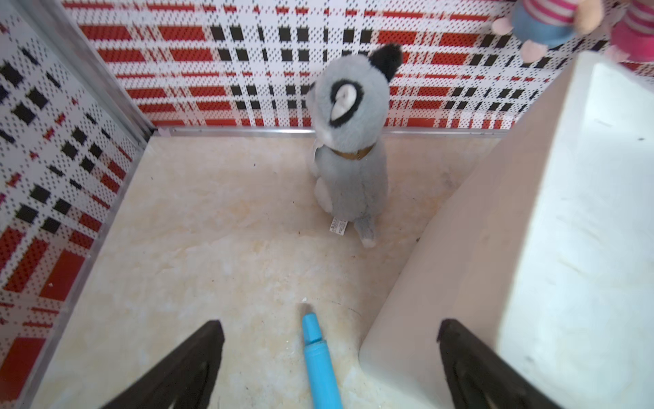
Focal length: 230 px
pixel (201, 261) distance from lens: 36.8 centimeters
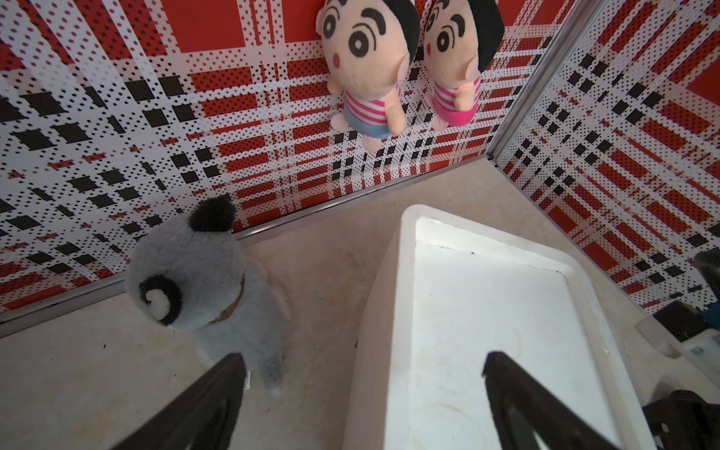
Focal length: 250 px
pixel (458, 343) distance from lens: 19.9 centimeters
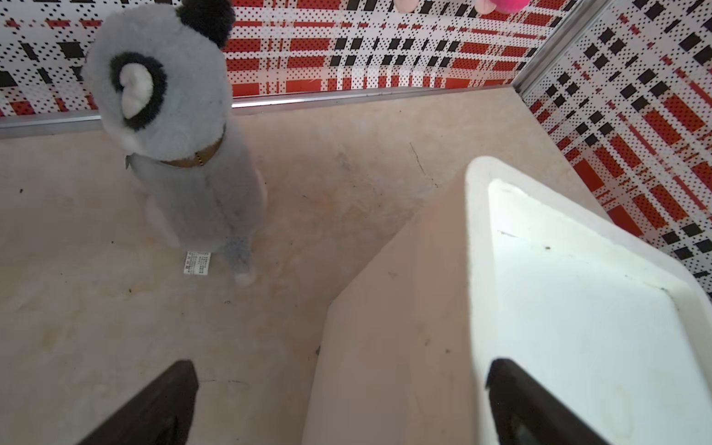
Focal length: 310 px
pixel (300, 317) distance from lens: 37.1 centimeters
